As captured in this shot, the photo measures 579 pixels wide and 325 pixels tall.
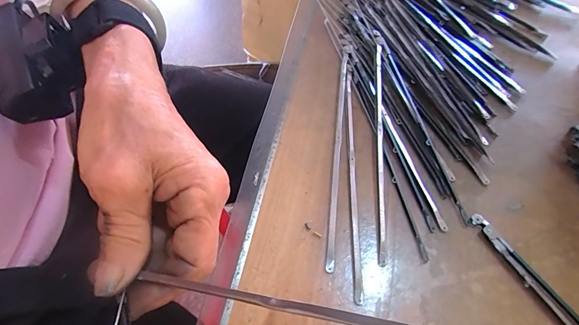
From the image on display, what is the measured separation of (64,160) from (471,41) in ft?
1.17

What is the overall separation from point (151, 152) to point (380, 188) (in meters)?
0.14

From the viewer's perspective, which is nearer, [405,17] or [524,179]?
[524,179]

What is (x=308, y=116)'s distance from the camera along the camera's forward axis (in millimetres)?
255

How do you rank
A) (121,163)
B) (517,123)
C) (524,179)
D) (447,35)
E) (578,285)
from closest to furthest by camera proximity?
(121,163)
(578,285)
(524,179)
(517,123)
(447,35)

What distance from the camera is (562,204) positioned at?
0.21 meters

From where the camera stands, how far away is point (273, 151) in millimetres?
239

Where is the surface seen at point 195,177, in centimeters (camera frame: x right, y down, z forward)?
(-4.6, 0.7, 16.1)

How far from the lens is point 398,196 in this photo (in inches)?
8.60

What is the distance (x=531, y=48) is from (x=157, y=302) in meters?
0.34

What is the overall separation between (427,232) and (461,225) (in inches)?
0.91

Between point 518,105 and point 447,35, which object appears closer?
point 518,105

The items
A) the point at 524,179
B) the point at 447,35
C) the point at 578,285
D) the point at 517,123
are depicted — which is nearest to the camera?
the point at 578,285

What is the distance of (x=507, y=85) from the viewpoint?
262 millimetres

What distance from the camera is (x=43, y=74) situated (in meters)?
0.20

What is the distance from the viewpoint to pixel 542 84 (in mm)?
264

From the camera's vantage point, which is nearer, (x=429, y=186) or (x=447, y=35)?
(x=429, y=186)

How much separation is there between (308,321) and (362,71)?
0.19 metres

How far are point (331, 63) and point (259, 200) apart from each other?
0.14 m

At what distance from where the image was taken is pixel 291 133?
24.9 centimetres

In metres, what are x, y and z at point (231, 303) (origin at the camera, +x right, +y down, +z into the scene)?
(-0.033, 0.080, 0.186)

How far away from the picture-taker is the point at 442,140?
0.24 m

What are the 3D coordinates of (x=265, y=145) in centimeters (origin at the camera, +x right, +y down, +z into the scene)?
(-1.8, -1.2, 24.1)
